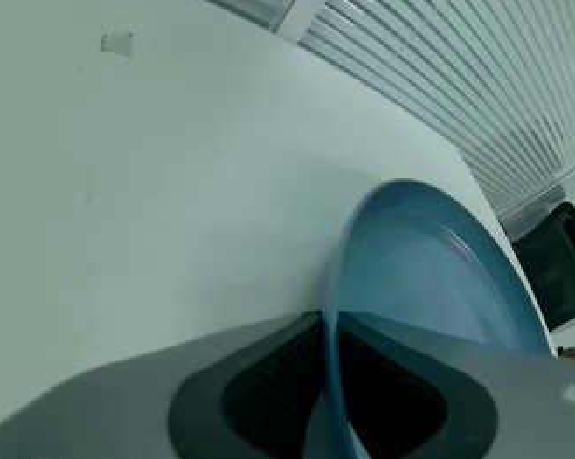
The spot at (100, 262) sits 0.095 meters from the camera.
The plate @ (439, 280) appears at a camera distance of 0.179 meters.
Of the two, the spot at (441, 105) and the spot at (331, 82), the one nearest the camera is the spot at (331, 82).
